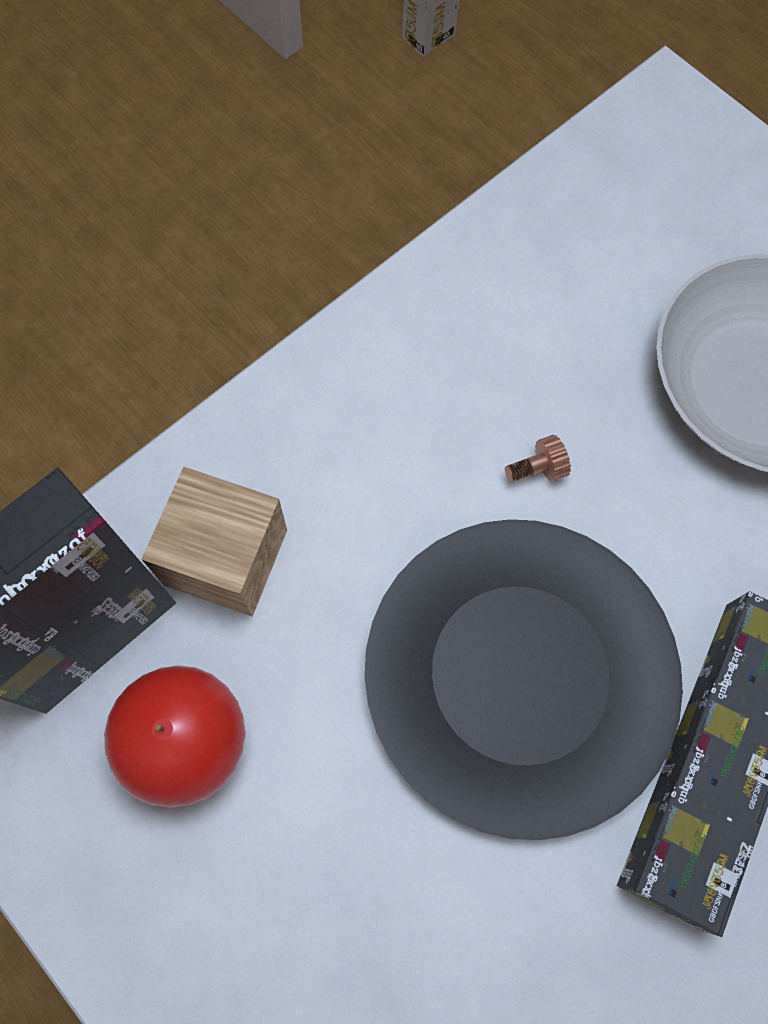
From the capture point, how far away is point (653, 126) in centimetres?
68.4

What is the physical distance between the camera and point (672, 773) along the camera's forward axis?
0.50 m

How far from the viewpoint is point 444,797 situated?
506mm

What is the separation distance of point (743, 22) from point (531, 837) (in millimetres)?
1825

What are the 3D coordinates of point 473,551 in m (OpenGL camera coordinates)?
(0.056, -0.025, -0.556)

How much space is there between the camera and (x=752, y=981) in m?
0.49

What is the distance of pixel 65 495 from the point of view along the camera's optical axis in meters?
0.40

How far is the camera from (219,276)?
154.2cm

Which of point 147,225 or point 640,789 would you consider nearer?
point 640,789

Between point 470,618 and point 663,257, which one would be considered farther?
point 663,257

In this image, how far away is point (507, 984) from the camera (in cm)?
48.8

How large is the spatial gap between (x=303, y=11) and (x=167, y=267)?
0.63 m

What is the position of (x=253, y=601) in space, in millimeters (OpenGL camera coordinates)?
(-80, -55, -539)

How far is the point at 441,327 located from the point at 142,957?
0.43 meters

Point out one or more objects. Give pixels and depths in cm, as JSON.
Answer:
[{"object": "box", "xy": [710, 781], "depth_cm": 49.0}, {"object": "plate", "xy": [523, 679], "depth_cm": 53.9}]

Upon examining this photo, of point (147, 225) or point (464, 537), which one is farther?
point (147, 225)

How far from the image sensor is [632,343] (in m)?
0.62

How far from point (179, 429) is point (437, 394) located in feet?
0.58
